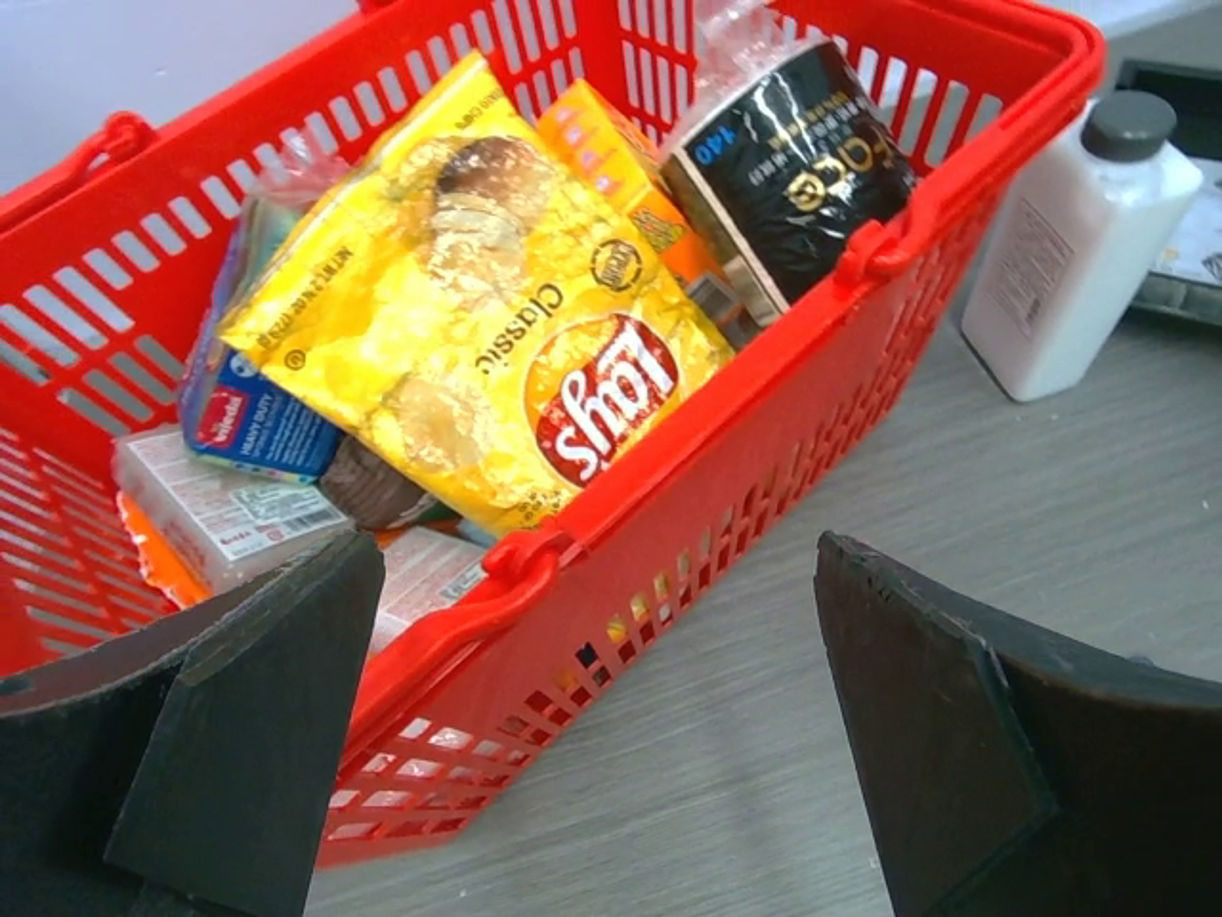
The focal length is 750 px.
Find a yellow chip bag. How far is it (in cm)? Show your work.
Location: (464, 306)
Opposite edges: (360, 438), (604, 201)
Size in pixels = √((604 - 360)² + (438 - 201)²) = 340 px
Real size ≈ 15.5 cm
Distance from the camera = focal length · real size / size in pixels = 750 · 15.5 / 340 = 34.2 cm
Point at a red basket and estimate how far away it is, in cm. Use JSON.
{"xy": [111, 243], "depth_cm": 35.5}
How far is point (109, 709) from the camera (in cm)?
6.9
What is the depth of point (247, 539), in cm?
34.1
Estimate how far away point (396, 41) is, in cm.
39.2
